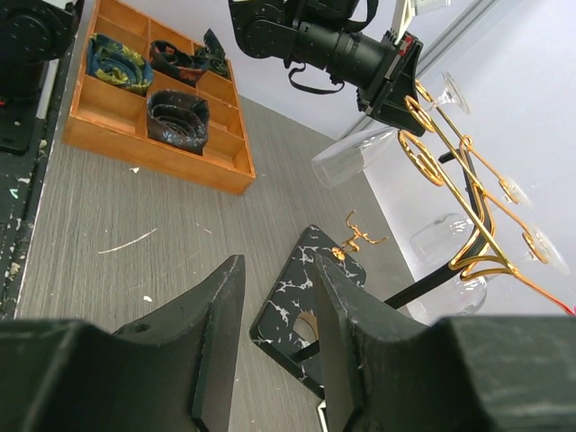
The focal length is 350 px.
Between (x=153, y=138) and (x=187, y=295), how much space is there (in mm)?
415

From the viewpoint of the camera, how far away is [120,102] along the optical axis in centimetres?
49.5

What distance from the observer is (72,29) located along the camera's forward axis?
36.8 centimetres

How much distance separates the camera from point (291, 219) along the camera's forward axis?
628mm

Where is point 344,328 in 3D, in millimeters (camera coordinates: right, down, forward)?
(13, 23, 74)

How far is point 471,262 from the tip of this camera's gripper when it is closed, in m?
0.22

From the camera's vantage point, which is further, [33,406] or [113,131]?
[113,131]

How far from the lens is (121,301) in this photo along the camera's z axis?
1.195 ft

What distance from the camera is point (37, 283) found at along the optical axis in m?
0.33

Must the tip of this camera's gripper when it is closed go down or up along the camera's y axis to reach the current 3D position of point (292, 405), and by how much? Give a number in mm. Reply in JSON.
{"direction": "down", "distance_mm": 200}

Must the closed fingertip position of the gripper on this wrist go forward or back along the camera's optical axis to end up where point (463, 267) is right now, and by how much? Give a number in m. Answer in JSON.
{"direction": "forward", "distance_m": 0.152}

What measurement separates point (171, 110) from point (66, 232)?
233 mm

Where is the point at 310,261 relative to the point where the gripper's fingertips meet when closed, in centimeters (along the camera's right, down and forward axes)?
(4.6, 4.8, 41.2)

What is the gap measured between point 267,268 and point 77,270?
25.0 cm

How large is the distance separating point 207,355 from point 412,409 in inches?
1.72

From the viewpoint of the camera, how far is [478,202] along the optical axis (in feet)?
1.12

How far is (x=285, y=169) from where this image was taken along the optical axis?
2.352 feet

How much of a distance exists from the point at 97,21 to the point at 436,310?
0.66 metres

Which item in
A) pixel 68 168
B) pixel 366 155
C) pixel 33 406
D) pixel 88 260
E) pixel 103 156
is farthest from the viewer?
pixel 366 155

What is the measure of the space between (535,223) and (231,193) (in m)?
0.55

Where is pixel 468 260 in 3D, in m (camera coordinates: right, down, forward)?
(0.156, 0.034, 0.296)

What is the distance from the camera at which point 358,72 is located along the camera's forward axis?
41.9cm

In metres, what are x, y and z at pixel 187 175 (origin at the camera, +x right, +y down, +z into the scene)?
(-0.141, -0.065, 0.520)

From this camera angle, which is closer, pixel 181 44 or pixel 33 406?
pixel 33 406

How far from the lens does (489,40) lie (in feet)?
2.53

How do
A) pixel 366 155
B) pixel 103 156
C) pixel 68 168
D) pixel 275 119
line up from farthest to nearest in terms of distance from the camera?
pixel 275 119 → pixel 366 155 → pixel 103 156 → pixel 68 168

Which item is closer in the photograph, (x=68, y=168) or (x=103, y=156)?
(x=68, y=168)
